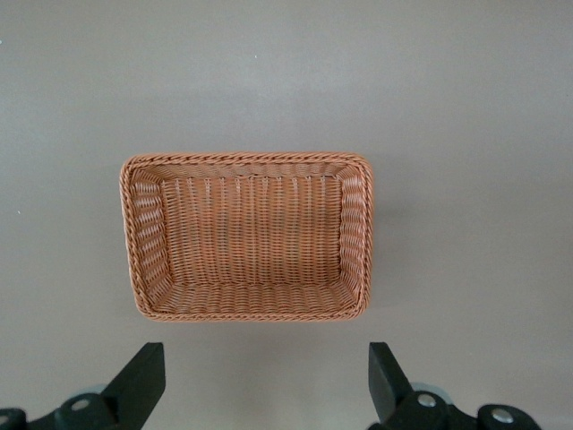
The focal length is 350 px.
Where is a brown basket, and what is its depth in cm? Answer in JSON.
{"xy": [260, 236], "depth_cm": 54.3}
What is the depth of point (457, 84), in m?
0.498
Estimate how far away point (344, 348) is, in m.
0.585
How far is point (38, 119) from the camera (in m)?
0.503
